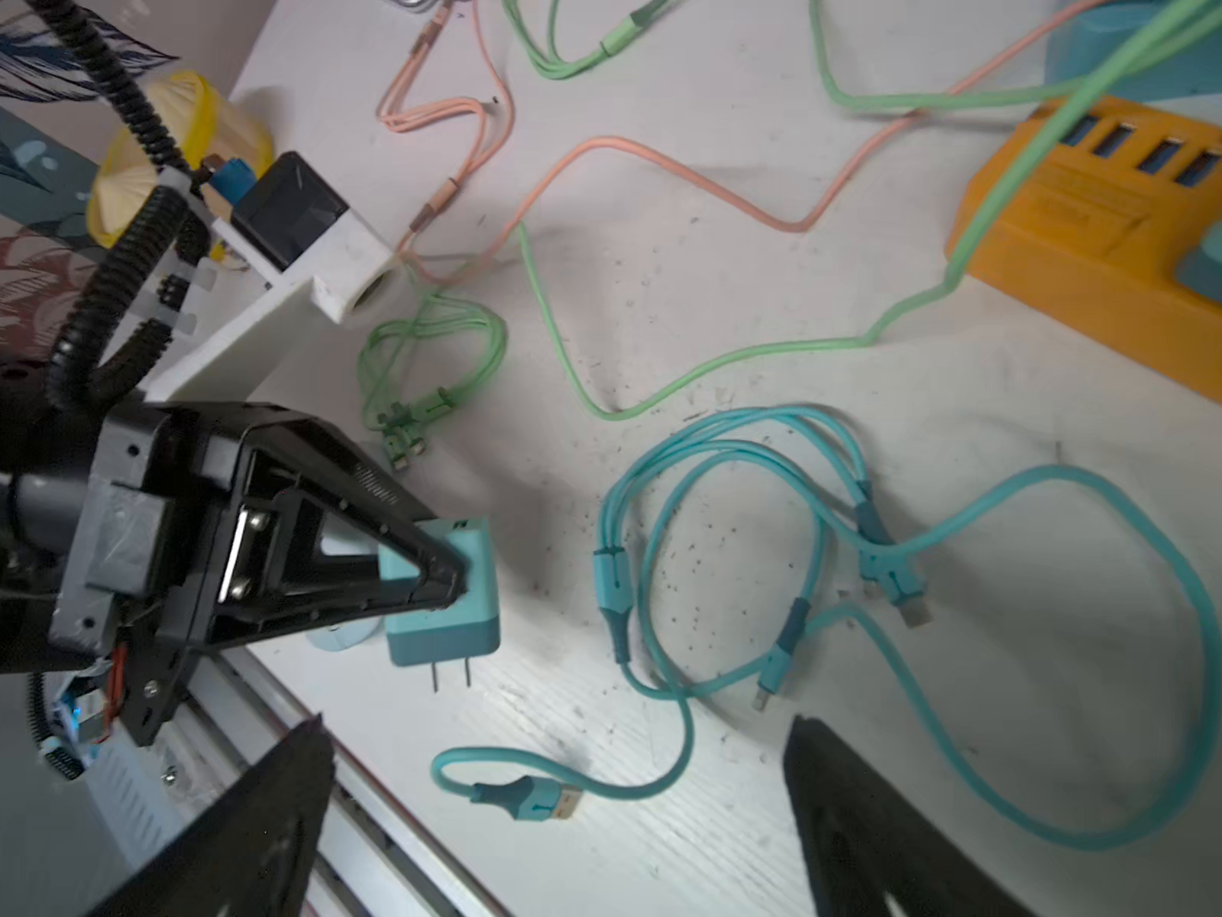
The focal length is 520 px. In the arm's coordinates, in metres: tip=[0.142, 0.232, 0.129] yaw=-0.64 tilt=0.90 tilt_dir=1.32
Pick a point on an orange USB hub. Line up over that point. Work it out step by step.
Orange USB hub: pixel (1141, 179)
Going straight down, the gripper lands at: (700, 700)
Offset right in the picture ≈ 0.149 m
Offset up in the picture ≈ 0.141 m
Picture right, in the arm's axes = (cos(yaw), sin(yaw)) = (cos(-0.64), sin(-0.64)) = (0.802, -0.597)
Picture up, in the arm's axes = (-sin(yaw), cos(yaw)) = (0.597, 0.802)
Move = offset right · picture right + offset up · picture up = 0.149 · (0.802, -0.597) + 0.141 · (0.597, 0.802) = (0.204, 0.024) m
Target = tip + move = (0.142, 0.232) + (0.204, 0.024) = (0.346, 0.256) m
Length of the move = √(0.204² + 0.024²) = 0.205 m
Lined up already (within 0.02 m)? 0.205 ≥ 0.02, so no
